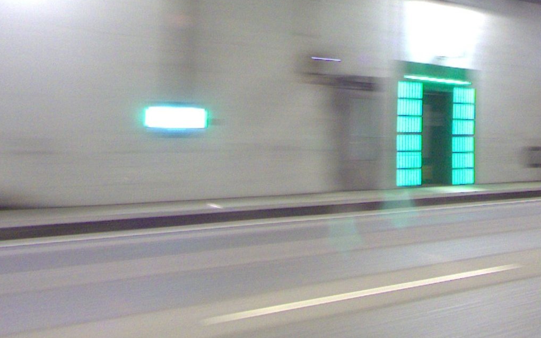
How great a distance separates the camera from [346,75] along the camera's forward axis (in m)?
9.91

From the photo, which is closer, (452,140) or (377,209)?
(377,209)

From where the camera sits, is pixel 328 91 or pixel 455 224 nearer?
pixel 455 224

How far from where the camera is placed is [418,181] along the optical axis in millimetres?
11789

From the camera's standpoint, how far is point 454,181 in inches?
457

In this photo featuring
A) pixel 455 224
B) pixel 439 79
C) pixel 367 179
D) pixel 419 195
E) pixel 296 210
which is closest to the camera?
pixel 455 224

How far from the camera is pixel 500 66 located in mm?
12170

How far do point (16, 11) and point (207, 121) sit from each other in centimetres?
322

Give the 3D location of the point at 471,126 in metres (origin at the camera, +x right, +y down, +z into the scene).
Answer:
(4.70, -0.93, 11.87)

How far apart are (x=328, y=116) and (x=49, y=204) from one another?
5034mm

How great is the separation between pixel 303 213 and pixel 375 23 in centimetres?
442

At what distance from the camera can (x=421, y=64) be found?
36.3ft

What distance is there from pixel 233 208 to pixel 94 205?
2114mm

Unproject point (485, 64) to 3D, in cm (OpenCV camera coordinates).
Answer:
(511, -238, 1195)

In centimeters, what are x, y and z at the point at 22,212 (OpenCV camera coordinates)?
(-347, 57, 768)

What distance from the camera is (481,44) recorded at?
11831 millimetres

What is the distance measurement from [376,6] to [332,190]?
3.79 m

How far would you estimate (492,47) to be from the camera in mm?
12040

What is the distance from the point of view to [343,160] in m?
10.2

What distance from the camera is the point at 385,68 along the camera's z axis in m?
10.6

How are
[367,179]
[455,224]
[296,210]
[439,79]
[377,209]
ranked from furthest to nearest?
[439,79], [367,179], [377,209], [296,210], [455,224]

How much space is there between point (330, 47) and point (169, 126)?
11.4 feet

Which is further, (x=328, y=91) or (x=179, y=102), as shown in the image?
(x=328, y=91)
